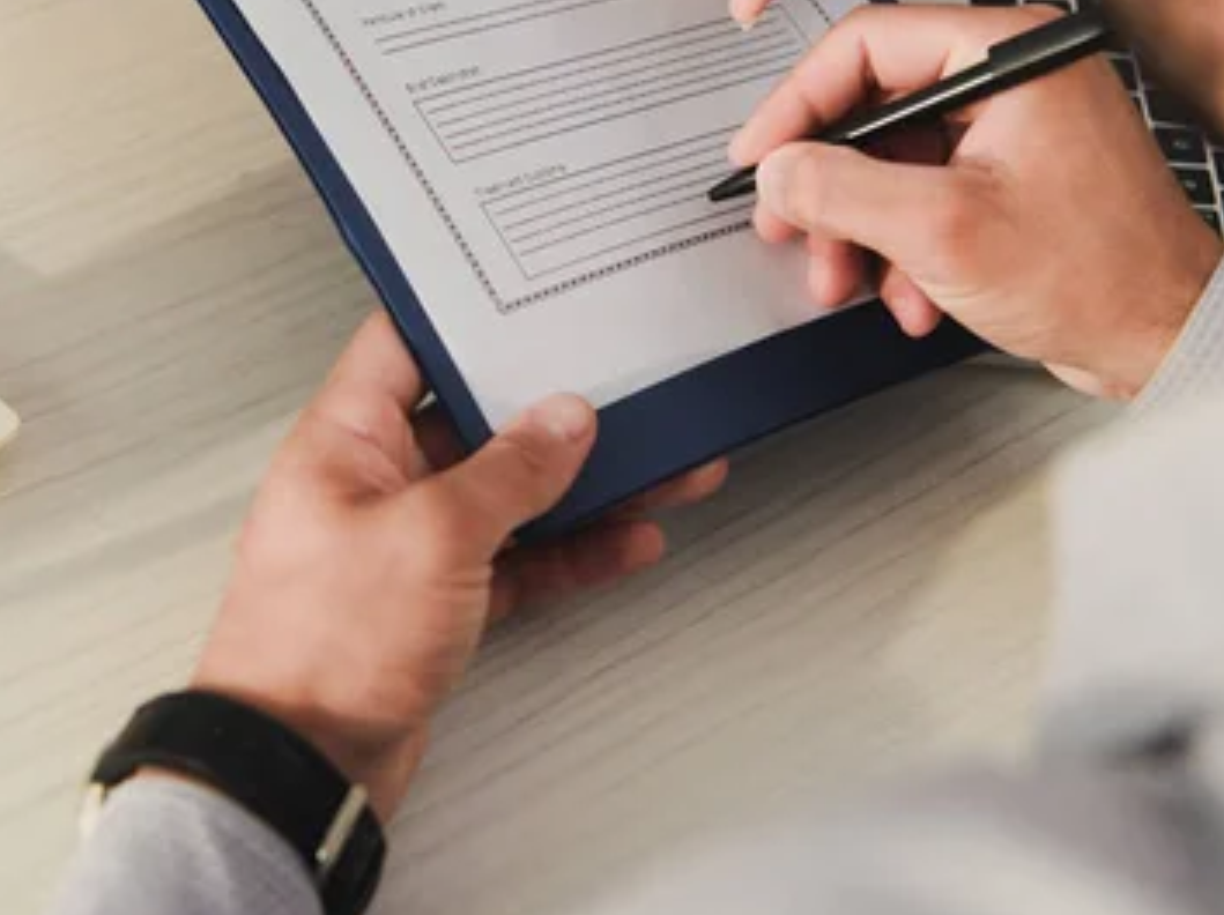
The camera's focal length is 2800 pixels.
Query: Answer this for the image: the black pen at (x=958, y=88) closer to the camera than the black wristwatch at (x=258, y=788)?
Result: no
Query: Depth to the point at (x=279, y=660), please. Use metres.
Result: Somewhere near 0.756 metres.
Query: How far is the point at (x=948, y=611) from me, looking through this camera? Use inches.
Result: I'd say 32.1 inches.
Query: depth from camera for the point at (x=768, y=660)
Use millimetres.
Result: Roughly 800 millimetres from the viewpoint.
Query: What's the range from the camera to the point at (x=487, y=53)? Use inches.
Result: Maybe 34.4 inches.
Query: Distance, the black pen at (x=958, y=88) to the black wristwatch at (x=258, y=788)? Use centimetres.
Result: Roughly 30.1 centimetres.
